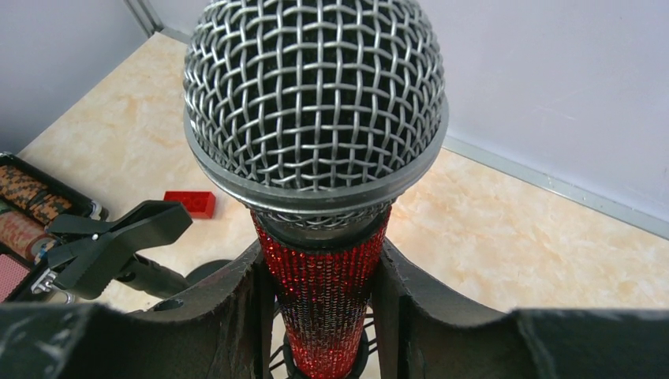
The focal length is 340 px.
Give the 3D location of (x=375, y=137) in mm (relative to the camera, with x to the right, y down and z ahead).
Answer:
(8, -10, 64)

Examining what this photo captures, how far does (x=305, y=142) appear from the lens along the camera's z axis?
63mm

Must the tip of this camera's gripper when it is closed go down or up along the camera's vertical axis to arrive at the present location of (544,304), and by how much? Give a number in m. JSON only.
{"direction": "down", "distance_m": 0.105}

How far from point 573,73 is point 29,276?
63.9 cm

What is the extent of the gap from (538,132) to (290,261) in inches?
17.20

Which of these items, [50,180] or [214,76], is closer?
[214,76]

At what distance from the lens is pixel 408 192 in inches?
17.86

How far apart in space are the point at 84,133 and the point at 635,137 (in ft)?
2.455

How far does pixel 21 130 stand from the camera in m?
0.560

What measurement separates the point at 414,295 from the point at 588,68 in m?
0.373

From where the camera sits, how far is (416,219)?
43.4 cm

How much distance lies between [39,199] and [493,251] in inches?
22.94

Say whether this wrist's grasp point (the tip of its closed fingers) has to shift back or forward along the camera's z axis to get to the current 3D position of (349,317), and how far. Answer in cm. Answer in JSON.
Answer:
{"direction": "back", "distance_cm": 2.2}

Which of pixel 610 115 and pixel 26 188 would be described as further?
pixel 26 188

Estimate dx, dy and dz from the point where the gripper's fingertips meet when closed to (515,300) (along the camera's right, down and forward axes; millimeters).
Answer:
(207, 102, 232)

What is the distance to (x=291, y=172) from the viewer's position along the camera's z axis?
6.6cm

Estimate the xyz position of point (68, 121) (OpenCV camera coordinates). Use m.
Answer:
(-0.439, -0.116, 0.556)

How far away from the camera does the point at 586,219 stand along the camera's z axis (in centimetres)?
41.8

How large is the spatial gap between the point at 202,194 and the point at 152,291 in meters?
0.195

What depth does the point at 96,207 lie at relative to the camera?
1.417ft

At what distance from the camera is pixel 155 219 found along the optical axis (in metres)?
0.210

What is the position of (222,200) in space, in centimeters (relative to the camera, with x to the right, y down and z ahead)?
(-15.4, 1.1, 46.7)

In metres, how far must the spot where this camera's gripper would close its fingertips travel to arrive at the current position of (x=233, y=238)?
0.320

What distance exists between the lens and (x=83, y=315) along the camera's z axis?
3.4 cm

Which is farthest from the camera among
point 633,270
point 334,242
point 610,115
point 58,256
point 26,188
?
point 26,188

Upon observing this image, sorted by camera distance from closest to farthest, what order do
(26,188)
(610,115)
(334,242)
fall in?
(334,242), (610,115), (26,188)

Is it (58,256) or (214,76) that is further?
(58,256)
